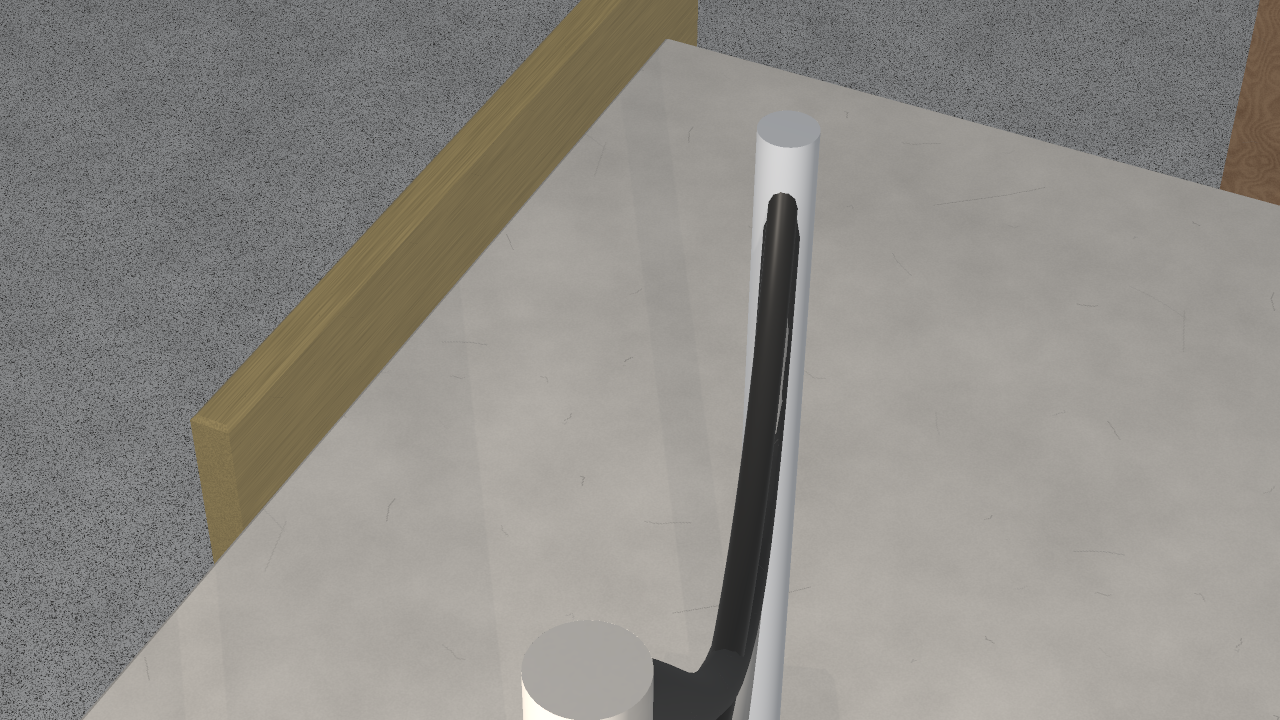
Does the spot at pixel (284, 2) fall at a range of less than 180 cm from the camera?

nope

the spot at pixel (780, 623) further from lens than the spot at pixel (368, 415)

nope

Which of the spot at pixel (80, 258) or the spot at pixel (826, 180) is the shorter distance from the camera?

the spot at pixel (826, 180)

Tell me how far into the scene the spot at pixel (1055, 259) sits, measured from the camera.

approx. 94.5 cm

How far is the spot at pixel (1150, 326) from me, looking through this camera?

approx. 91.3 cm

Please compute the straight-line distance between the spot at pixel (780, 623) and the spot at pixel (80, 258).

approx. 179.9 cm

